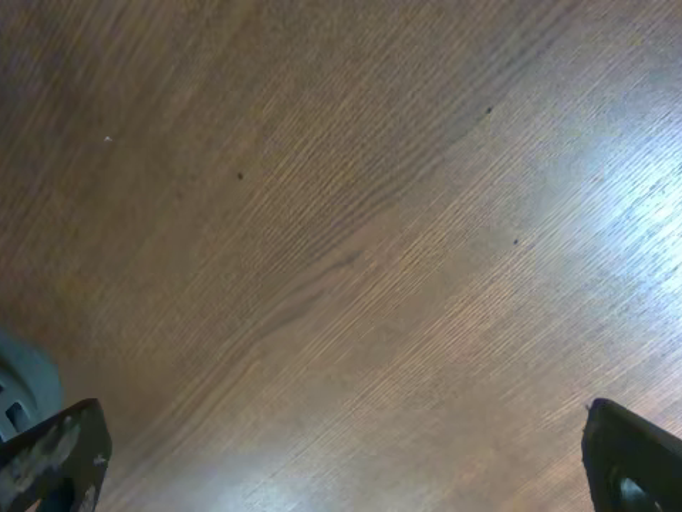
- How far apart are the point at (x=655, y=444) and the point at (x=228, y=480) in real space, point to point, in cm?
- 35.9 centimetres
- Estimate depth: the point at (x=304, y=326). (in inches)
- 12.3 inches
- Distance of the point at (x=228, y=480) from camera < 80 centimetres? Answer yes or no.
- yes
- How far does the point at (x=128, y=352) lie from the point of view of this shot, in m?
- 0.329 metres
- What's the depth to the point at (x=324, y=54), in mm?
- 249 millimetres
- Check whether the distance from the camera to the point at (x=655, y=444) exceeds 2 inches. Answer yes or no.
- yes
